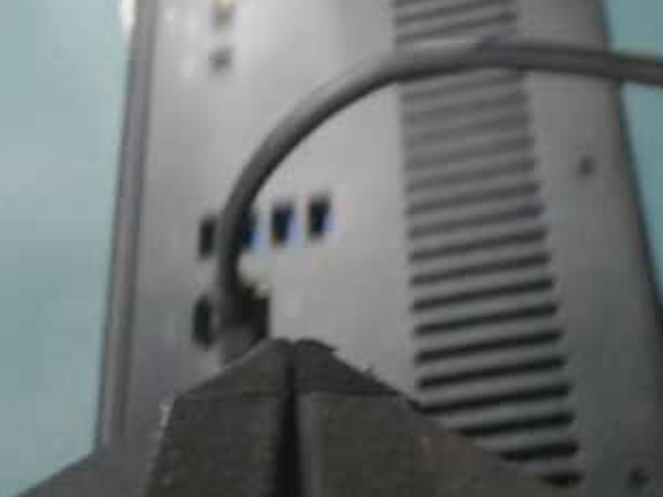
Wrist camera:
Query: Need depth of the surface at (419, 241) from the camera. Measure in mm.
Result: Looks like 296 millimetres.
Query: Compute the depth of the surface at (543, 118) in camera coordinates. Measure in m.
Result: Roughly 0.308 metres.
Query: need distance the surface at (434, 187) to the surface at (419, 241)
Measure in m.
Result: 0.016 metres
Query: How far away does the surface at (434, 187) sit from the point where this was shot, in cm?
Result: Around 30.7 centimetres.
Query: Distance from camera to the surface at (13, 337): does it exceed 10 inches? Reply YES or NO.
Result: YES.
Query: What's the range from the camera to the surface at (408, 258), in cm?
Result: 29.5 centimetres.
